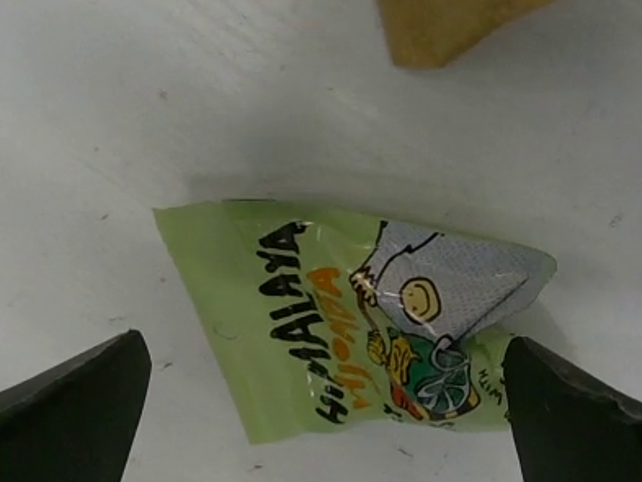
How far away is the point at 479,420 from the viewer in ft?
0.547

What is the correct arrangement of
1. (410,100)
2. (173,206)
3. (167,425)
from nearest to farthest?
(410,100) → (173,206) → (167,425)

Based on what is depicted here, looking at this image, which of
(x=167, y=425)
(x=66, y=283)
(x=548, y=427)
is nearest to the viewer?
(x=548, y=427)

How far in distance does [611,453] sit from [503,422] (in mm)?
87

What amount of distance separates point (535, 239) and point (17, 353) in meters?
0.176

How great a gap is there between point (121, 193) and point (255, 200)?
0.040 m

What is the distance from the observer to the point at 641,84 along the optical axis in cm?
13.6

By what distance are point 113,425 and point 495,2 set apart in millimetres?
106

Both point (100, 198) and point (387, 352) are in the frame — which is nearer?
point (387, 352)

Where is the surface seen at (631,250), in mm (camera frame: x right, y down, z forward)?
(77, 2, 155)

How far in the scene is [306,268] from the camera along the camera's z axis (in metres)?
0.167

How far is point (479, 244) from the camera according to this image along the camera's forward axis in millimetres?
143

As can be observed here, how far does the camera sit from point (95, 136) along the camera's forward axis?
0.173 metres

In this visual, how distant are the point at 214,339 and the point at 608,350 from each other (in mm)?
113

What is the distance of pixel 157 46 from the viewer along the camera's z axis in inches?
6.17

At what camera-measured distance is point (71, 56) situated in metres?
0.163

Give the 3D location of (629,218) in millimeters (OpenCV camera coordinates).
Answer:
(74, -5, 151)

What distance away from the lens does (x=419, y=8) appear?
0.407 feet

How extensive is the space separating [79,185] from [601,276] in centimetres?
14.3

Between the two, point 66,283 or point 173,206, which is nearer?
point 173,206

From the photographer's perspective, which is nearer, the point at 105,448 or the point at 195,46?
the point at 105,448

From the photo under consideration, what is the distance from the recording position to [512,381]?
0.462 ft

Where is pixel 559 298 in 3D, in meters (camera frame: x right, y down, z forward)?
(0.063, 0.015, 0.166)
